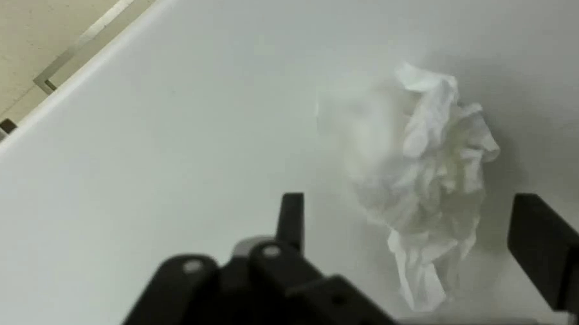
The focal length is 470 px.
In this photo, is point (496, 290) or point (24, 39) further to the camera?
point (24, 39)

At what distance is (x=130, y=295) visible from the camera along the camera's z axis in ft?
0.711

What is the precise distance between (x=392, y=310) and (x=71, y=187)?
0.485ft

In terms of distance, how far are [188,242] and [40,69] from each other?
3.513 feet

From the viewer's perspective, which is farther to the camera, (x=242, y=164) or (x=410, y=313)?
(x=410, y=313)

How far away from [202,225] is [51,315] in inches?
3.62

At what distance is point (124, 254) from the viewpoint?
20.3 cm

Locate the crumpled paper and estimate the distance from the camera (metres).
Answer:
(435, 170), 0.157 metres

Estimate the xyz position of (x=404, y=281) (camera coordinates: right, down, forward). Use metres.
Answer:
(0.044, 0.045, 0.176)

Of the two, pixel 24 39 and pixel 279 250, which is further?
pixel 24 39

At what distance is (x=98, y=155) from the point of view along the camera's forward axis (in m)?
0.178

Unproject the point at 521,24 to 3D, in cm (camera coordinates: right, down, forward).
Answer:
(7.5, -4.5, 14.8)

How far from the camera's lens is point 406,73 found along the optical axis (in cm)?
15.6

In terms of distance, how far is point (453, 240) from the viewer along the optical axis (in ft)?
0.570

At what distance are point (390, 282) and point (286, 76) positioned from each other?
0.347 feet

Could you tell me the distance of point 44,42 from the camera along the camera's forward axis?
107.1 centimetres

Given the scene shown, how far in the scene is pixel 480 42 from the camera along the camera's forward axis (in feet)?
0.496

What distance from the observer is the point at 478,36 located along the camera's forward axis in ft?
0.492
